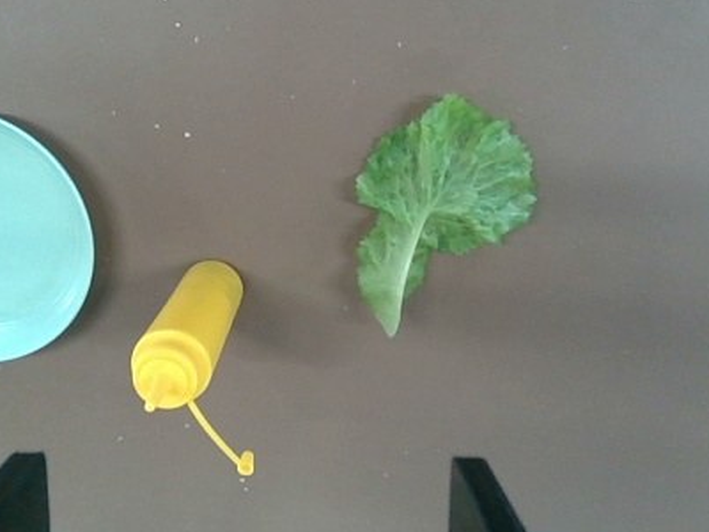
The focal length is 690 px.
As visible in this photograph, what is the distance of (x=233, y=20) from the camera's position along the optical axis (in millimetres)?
459

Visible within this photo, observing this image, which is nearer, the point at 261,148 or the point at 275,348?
the point at 261,148

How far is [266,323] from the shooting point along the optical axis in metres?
0.536

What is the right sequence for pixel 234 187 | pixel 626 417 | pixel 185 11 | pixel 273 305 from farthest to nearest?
pixel 626 417 → pixel 273 305 → pixel 234 187 → pixel 185 11

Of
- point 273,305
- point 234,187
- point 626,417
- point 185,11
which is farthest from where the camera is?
point 626,417

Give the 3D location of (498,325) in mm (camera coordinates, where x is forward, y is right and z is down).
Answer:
(539, 109, 45)

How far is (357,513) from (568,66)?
15.53 inches

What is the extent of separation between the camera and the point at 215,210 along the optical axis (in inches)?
19.85

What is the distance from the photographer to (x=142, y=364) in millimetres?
388

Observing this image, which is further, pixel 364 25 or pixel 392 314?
pixel 392 314

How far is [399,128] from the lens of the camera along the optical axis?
486 mm

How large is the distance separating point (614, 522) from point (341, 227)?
341 millimetres

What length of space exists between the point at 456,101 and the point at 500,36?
0.053m

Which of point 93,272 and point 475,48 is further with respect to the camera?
point 93,272

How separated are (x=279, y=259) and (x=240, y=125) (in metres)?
0.105

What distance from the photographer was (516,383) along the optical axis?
21.88 inches

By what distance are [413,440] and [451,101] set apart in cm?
27.4

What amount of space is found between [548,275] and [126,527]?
416mm

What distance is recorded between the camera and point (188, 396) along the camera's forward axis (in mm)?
386

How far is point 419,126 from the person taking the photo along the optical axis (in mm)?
481

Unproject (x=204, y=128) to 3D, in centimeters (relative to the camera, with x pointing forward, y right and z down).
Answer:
(48.4, -10.8, -9.9)

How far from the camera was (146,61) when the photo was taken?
466 mm

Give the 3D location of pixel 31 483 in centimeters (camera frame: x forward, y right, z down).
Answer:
(13.9, -6.7, 4.5)
